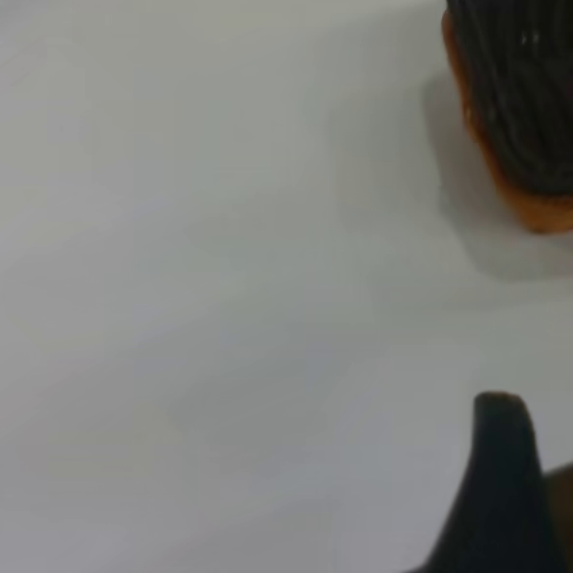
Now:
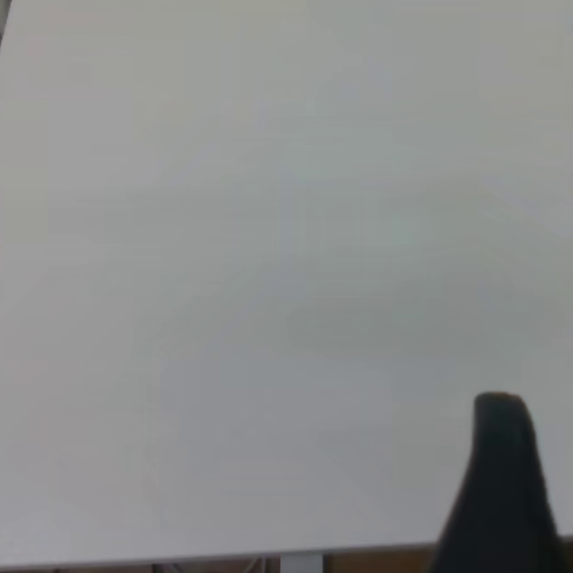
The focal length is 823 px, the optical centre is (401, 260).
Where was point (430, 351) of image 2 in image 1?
[237, 445]
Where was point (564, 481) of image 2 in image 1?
[380, 529]
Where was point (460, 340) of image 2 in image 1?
[263, 427]
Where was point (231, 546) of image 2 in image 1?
out of view
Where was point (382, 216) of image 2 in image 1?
[163, 328]
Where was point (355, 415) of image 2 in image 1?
[179, 527]
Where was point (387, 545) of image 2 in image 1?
out of view
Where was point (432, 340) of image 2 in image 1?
[237, 434]
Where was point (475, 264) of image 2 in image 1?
[261, 352]
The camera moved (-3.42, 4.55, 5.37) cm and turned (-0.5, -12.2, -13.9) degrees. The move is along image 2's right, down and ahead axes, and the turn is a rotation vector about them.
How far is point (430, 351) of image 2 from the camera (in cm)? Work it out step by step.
In image 1: (237, 445)
Lens distortion: small
With the camera's turn undone = (237, 445) rotated by (0.5, 12.2, 13.9) degrees = (375, 410)
Disparity in y = 410 - 351 = 59 px
Pixels from centre = 410 - 260 = 150 px
Depth = (focal length * move down - pixels from centre * move ahead) / disparity = (823 * 4.55 - 150 * 5.37) / 59 = (3744.65 - 805.5) / 59 = 2939.15 / 59 = 49.8 cm
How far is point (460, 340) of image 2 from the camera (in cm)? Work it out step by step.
In image 1: (263, 427)
Lens distortion: small
With the camera's turn undone = (263, 427) rotated by (0.5, 12.2, 13.9) degrees = (403, 400)
Disparity in y = 400 - 340 = 60 px
Pixels from centre = 400 - 260 = 140 px
Depth = (focal length * move down - pixels from centre * move ahead) / disparity = (823 * 4.55 - 140 * 5.37) / 60 = (3744.65 - 751.8) / 60 = 2992.85 / 60 = 49.9 cm
